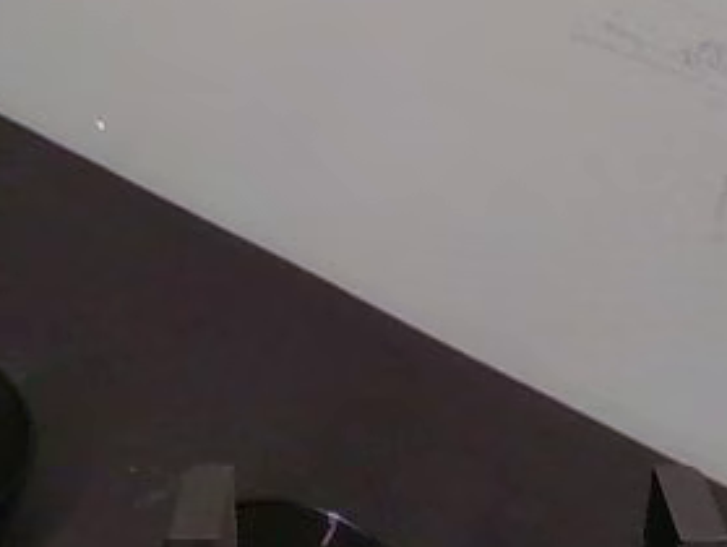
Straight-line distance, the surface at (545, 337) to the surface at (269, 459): 0.141 m.
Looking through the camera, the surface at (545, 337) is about 0.432 m away.
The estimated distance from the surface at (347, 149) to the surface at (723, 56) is 0.154 m.
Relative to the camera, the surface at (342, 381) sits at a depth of 0.394 m.
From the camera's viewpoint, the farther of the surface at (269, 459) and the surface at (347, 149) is the surface at (347, 149).
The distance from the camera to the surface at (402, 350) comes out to 0.423 m.
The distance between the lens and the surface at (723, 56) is 0.363 m.
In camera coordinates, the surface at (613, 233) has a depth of 0.404 m.
